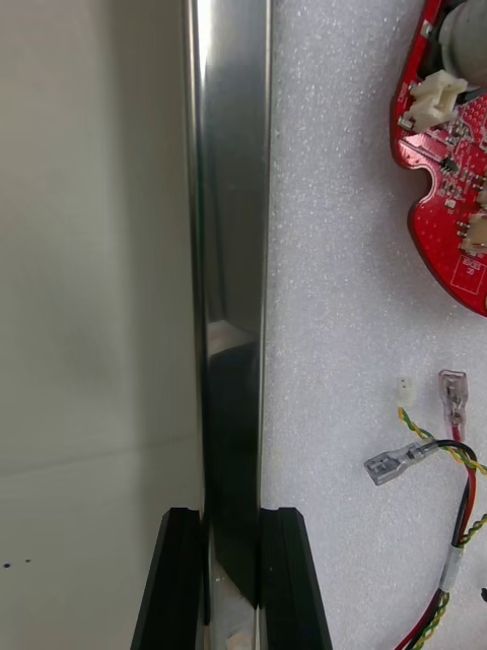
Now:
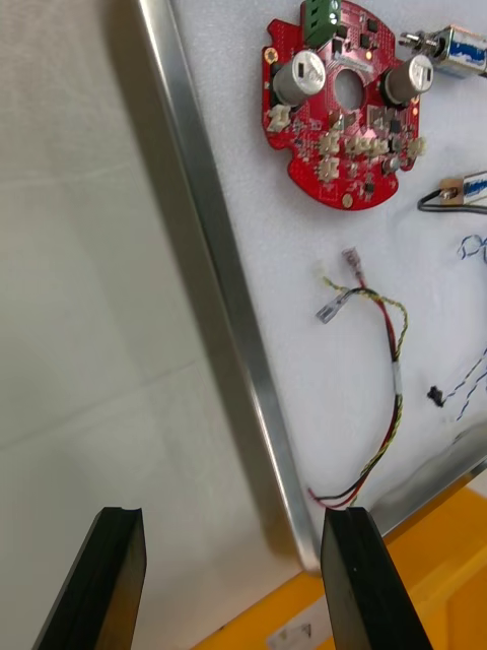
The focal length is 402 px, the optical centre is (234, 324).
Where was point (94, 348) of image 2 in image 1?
out of view
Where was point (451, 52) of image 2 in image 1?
out of view
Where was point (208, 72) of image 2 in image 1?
out of view
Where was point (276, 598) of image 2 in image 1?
out of view
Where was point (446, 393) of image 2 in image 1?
out of view
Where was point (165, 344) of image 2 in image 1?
out of view
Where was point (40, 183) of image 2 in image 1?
out of view
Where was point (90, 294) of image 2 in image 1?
out of view
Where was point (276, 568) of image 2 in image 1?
out of view
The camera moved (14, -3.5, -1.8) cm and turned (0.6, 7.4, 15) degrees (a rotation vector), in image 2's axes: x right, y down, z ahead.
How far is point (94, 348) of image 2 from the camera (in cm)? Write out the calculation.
Match in image 1: out of view, so can't triangulate
Estimated depth: about 17.4 cm
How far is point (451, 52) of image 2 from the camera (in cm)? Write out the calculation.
Match in image 1: out of view, so can't triangulate
Estimated depth: about 19.8 cm
